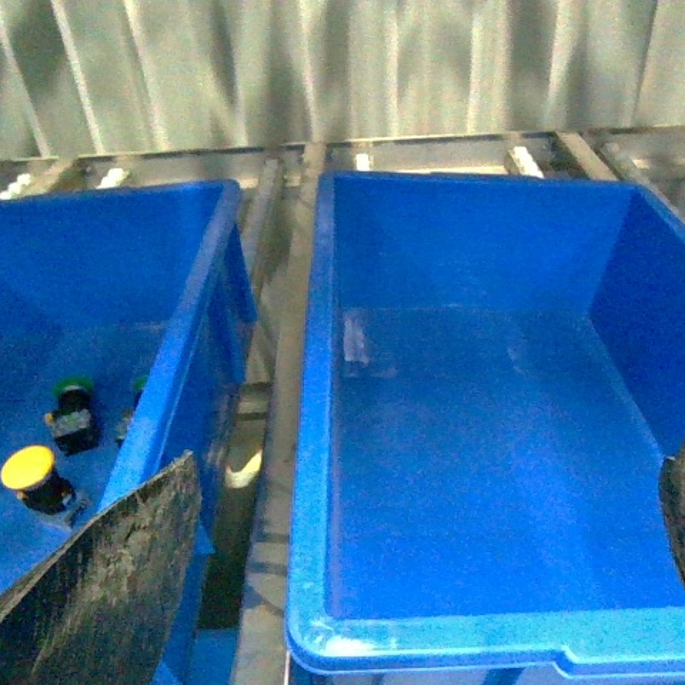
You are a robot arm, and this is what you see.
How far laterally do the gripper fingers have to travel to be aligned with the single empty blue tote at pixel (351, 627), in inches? Roughly 0.7 inches to the left for the single empty blue tote at pixel (351, 627).
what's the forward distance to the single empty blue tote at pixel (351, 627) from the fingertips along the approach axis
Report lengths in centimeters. 6.6 centimeters.
